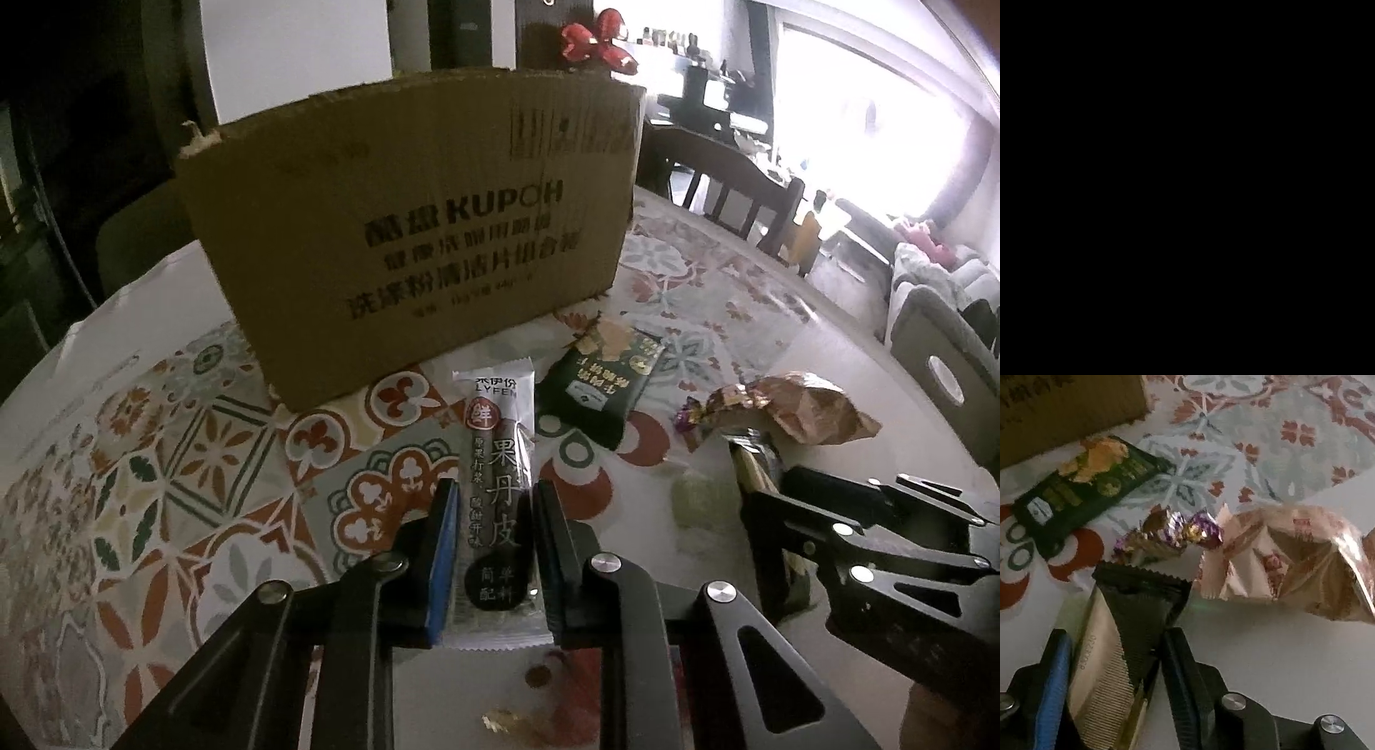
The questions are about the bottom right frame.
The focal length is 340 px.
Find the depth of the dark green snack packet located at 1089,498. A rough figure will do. 7 inches
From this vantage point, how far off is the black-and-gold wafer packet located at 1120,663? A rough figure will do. 4 inches
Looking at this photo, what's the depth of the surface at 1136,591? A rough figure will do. 5 inches
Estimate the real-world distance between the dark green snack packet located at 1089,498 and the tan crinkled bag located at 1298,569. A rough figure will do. 5 inches
